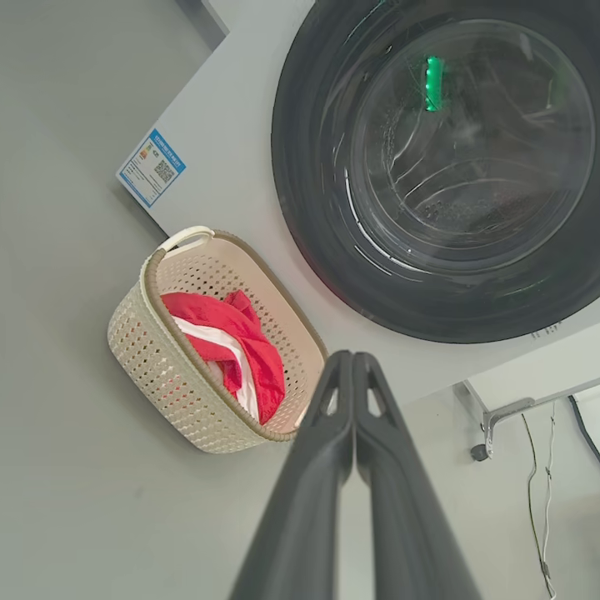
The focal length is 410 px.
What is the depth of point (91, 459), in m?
0.42
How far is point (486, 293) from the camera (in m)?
0.51
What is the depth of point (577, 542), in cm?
168.0
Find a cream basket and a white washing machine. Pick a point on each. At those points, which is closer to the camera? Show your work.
Cream basket: pixel (210, 267), depth ≈ 58.0 cm
White washing machine: pixel (488, 165), depth ≈ 49.4 cm
Compare the depths: 49.4 < 58.0
Closer to the camera: white washing machine
